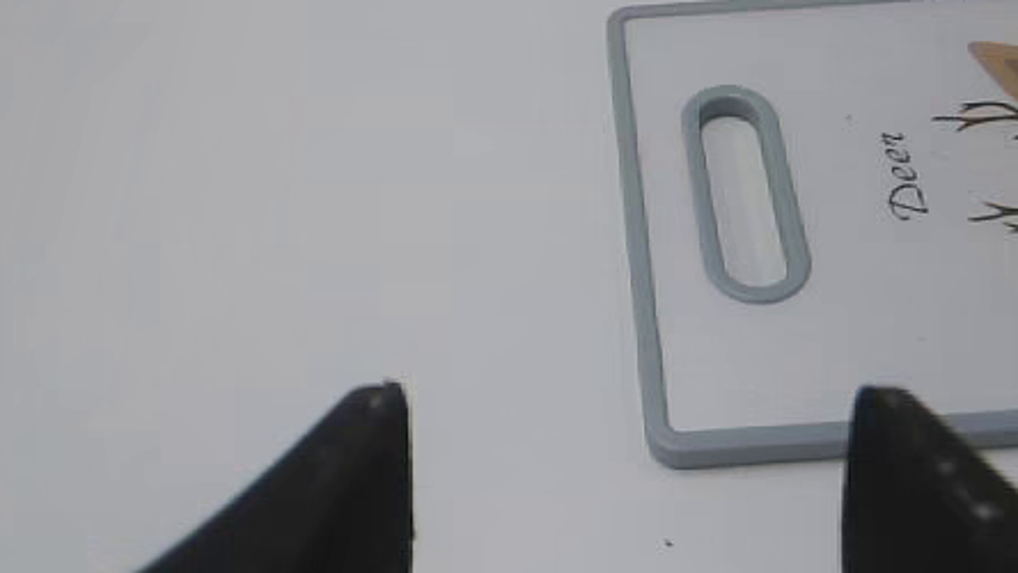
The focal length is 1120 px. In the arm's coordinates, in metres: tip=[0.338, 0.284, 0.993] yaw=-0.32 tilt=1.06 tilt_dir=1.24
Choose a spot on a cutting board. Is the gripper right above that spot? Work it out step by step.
Cutting board: pixel (831, 347)
Where the gripper would land: below the picture
Offset right in the picture ≈ 0.082 m
Offset up in the picture ≈ 0.161 m
Picture right, in the arm's axes = (cos(yaw), sin(yaw)) = (cos(-0.32), sin(-0.32)) = (0.949, -0.315)
Picture up, in the arm's axes = (-sin(yaw), cos(yaw)) = (0.315, 0.949)
Move = offset right · picture right + offset up · picture up = 0.082 · (0.949, -0.315) + 0.161 · (0.315, 0.949) = (0.129, 0.127) m
Goal = tip + move = (0.338, 0.284) + (0.129, 0.127) = (0.467, 0.411) m
Distance to move = √(0.129² + 0.127²) = 0.181 m
Lined up (within 0.02 m)? 0.181 ≥ 0.02, so no
